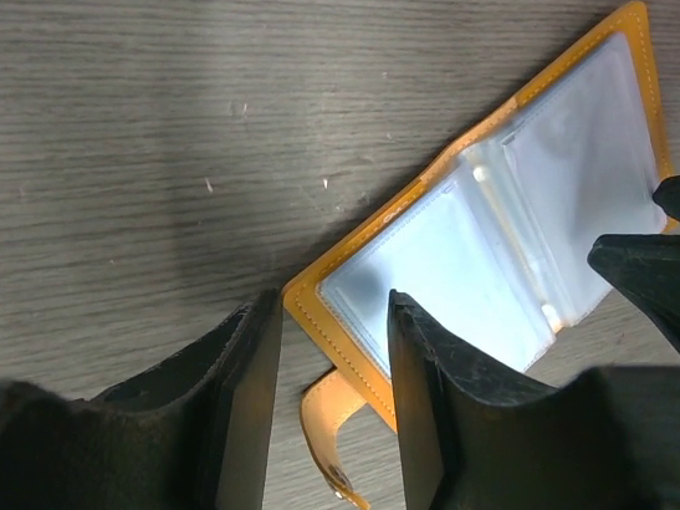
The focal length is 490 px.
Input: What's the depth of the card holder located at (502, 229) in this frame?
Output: around 17.4 centimetres
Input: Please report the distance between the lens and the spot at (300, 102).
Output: around 13.7 centimetres
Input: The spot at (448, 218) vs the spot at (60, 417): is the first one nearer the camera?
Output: no
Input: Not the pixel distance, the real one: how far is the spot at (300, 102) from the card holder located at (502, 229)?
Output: around 8.5 centimetres
